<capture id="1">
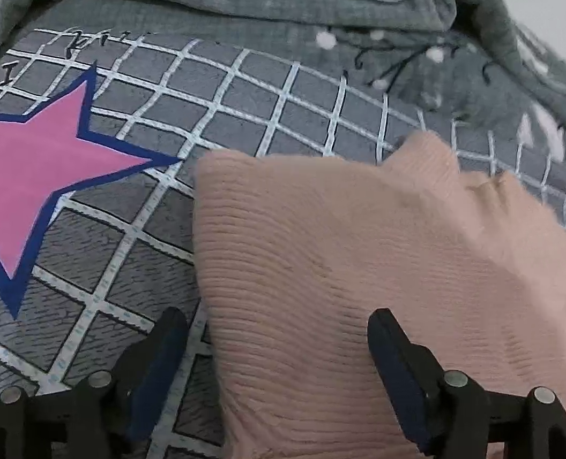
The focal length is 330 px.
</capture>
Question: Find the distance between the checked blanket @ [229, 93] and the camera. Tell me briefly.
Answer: 217 mm from the camera.

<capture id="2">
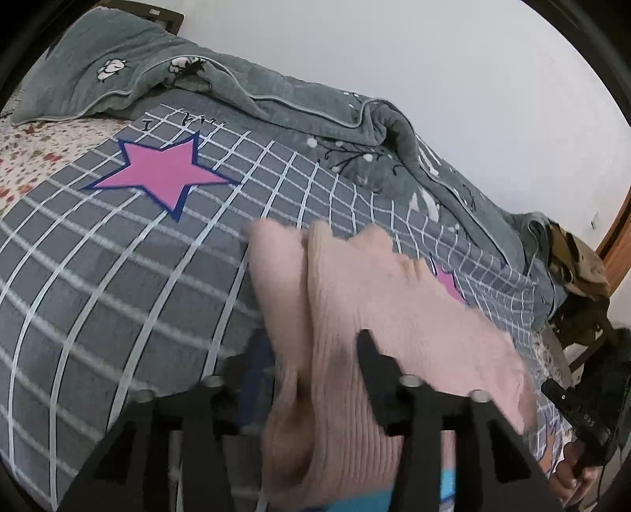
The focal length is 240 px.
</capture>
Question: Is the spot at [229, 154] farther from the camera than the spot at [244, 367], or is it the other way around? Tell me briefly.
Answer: The spot at [229, 154] sits farther back.

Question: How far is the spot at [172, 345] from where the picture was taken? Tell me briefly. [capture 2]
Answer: It's 116 mm away.

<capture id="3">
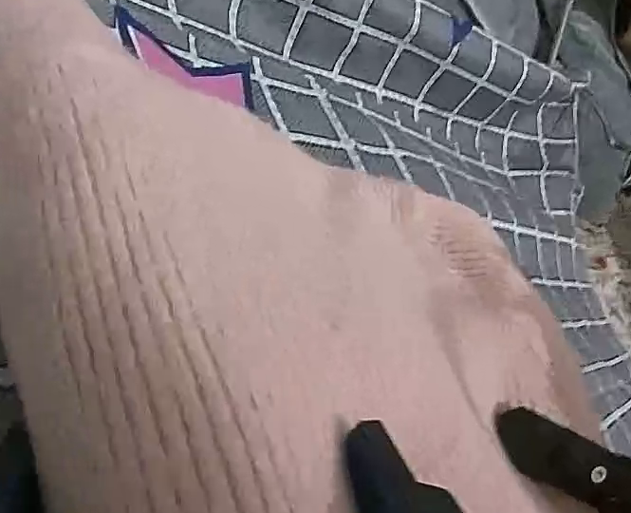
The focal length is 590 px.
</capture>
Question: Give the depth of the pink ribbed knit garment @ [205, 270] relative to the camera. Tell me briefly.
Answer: It's about 110 mm away.

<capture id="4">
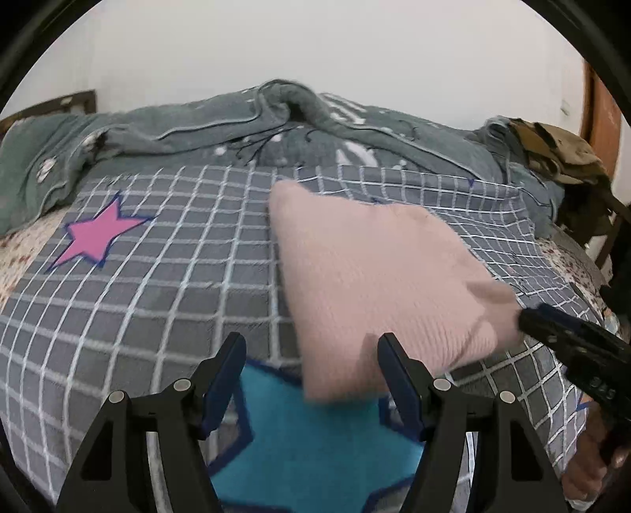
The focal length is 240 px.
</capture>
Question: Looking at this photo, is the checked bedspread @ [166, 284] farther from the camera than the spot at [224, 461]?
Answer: yes

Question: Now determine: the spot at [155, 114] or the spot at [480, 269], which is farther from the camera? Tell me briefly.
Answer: Probably the spot at [155, 114].

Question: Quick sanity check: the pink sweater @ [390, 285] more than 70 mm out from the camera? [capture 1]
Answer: yes

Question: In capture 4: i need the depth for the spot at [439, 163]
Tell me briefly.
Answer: Roughly 444 mm.

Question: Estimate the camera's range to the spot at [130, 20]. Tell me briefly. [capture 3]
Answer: Around 239 mm.

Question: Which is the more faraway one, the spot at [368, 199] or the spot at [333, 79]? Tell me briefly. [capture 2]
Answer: The spot at [333, 79], by depth.

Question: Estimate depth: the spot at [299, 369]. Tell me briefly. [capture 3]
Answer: About 110 mm from the camera.

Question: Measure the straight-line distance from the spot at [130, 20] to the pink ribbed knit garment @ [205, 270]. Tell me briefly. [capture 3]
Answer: About 180 mm apart.

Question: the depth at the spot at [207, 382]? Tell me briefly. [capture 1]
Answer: Close to 103 mm.

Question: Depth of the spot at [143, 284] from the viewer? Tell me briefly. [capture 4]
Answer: 191 mm, roughly.

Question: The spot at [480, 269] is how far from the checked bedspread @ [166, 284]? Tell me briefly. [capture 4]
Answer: They're about 290 mm apart.

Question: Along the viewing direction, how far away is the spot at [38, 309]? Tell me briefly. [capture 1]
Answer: Estimated at 98 mm.

